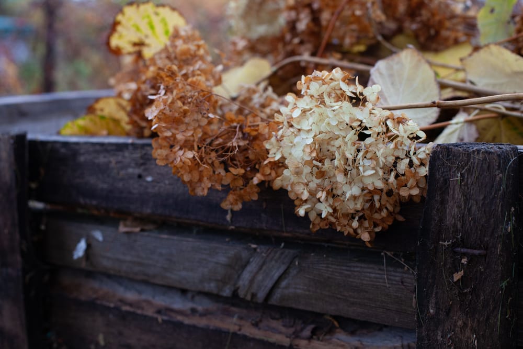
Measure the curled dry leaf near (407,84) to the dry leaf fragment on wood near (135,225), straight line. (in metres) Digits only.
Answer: 0.367
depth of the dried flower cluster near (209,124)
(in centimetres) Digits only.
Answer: 64.4
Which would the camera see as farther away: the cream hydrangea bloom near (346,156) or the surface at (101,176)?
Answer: surface at (101,176)
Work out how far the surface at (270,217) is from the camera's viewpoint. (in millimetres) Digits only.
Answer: 668
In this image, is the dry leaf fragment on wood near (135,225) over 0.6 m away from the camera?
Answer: Yes.
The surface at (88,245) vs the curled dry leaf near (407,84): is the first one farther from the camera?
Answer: Yes.
